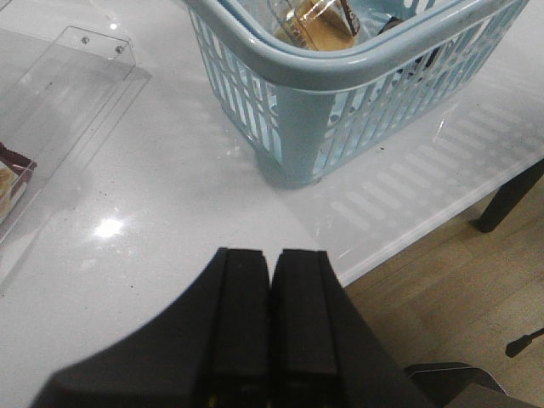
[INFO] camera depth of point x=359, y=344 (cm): 7.8
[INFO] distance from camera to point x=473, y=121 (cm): 44.6
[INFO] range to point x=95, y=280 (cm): 35.4
